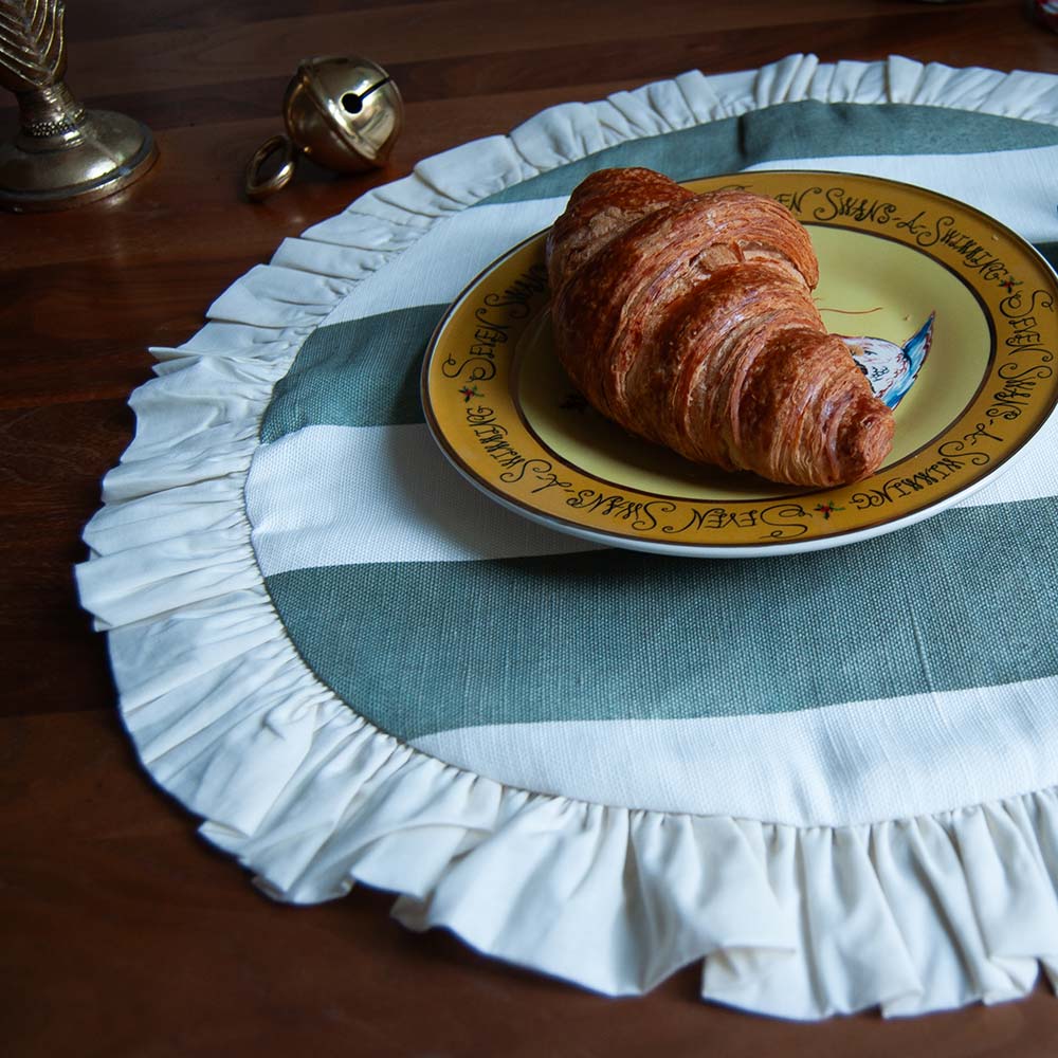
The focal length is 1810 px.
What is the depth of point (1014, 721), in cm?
48.6
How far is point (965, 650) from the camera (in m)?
0.505
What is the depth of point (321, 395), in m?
0.622
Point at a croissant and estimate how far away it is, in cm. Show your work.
Location: (708, 330)
Edge pixels: (568, 206), (870, 473)
Span in pixels = √((870 - 568)² + (473 - 206)²) = 403 px
True span ≈ 12.3 cm
Distance from the camera = focal length × true span / span in pixels = 1810 × 12.3 / 403 = 55.2 cm
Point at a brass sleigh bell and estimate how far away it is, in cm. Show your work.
Location: (331, 122)
Edge pixels: (247, 184), (391, 78)
Span in pixels = √((391 - 247)² + (184 - 78)²) = 179 px
True span ≈ 7.3 cm
Distance from the camera = focal length × true span / span in pixels = 1810 × 7.3 / 179 = 73.8 cm
